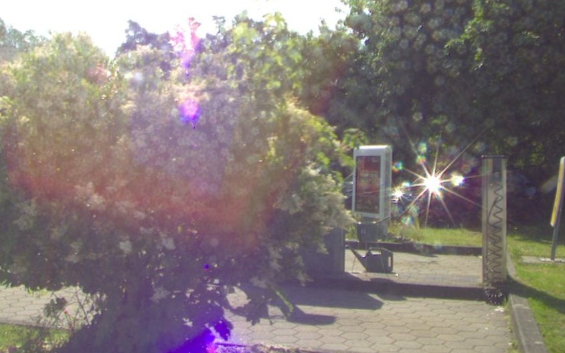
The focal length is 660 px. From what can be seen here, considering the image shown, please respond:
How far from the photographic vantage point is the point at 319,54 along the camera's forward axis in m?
26.1

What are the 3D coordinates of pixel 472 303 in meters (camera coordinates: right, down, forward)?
(2.04, 1.34, 7.54)

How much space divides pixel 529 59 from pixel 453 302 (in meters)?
8.97

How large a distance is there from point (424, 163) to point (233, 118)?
2530cm

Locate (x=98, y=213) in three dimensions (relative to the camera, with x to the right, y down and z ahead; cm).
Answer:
(-101, 20, 352)

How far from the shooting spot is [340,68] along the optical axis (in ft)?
85.1

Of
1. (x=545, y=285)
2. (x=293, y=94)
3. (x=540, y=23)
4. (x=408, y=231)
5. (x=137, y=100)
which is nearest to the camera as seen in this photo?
(x=137, y=100)

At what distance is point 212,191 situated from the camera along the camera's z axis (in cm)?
334

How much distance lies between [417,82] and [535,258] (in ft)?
32.8

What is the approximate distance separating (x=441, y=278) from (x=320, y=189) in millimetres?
4839

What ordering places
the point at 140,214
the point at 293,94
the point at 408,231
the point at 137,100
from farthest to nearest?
the point at 408,231 > the point at 293,94 > the point at 137,100 > the point at 140,214

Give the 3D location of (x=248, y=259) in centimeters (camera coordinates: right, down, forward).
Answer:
(-21, 46, 380)

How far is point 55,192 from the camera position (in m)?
3.61

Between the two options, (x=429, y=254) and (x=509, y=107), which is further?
(x=509, y=107)

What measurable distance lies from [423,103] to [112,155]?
19.2 meters

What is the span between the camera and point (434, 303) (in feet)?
24.7

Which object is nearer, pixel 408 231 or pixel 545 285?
pixel 545 285

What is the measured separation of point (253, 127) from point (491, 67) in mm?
13513

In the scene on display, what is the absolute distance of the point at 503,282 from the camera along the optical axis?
7930mm

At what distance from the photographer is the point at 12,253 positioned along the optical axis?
378 cm

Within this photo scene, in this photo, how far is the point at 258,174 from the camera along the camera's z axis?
3639mm

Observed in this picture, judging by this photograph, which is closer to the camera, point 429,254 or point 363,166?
point 363,166

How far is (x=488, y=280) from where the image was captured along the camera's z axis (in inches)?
311
